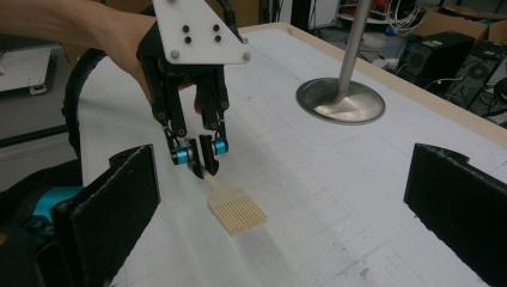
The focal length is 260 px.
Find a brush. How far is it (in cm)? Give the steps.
Pixel: (234, 209)
Opposite edges: (212, 213), (241, 189)
Apparent span = √((241 − 212)² + (213 − 189)²) = 38 px
Real span ≈ 3.1 cm
Distance = focal length × real span / apparent span = 260 × 3.1 / 38 = 21.2 cm
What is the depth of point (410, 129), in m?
0.376
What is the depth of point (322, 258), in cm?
23.0
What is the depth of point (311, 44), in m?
0.657
